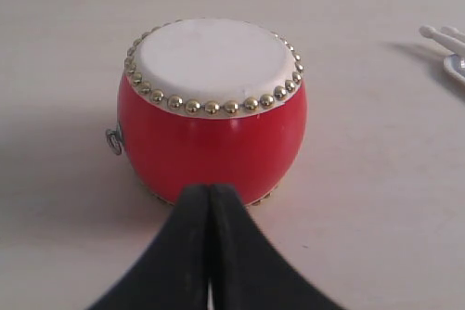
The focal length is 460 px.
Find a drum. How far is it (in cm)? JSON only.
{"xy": [212, 103], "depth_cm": 27.4}
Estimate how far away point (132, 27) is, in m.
0.572
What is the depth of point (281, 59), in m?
0.309
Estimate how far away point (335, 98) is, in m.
0.457
